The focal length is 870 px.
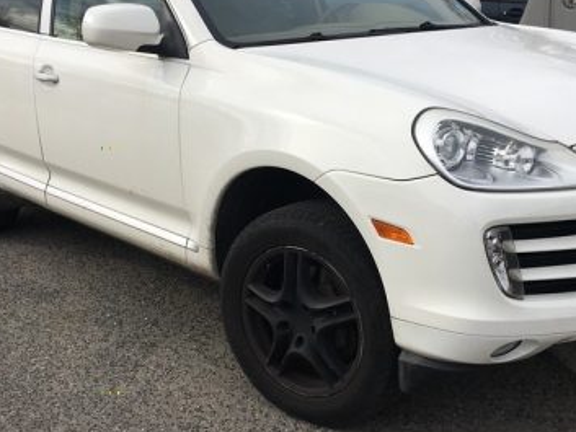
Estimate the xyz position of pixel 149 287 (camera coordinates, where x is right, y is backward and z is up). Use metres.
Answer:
(-0.69, -4.33, -0.36)

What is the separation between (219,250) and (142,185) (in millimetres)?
473

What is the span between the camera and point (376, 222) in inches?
102

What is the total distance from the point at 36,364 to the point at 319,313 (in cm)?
133

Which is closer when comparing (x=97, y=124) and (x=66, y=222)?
(x=97, y=124)

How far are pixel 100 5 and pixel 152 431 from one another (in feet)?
5.62

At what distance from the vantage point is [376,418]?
9.97 feet

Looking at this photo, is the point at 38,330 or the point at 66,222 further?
the point at 66,222

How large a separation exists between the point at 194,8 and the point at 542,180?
1563 millimetres

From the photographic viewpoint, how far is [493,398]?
10.5 feet

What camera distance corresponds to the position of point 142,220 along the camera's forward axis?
11.8 ft

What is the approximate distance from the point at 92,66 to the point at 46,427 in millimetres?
1541

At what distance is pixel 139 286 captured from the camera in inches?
171

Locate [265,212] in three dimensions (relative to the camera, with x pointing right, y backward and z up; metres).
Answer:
(-0.09, -3.25, 0.01)

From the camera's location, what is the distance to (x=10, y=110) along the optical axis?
4.34 m

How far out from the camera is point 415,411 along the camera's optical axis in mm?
3102

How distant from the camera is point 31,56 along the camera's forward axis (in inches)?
163

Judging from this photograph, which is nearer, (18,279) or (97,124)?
(97,124)

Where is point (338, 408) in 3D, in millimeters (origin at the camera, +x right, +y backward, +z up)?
(167, -2871, -635)

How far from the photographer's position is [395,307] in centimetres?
259

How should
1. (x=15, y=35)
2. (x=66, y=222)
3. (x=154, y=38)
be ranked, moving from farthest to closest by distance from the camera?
(x=66, y=222) > (x=15, y=35) > (x=154, y=38)

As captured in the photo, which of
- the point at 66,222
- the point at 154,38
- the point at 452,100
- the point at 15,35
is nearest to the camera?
the point at 452,100

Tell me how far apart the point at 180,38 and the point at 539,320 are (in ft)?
5.70
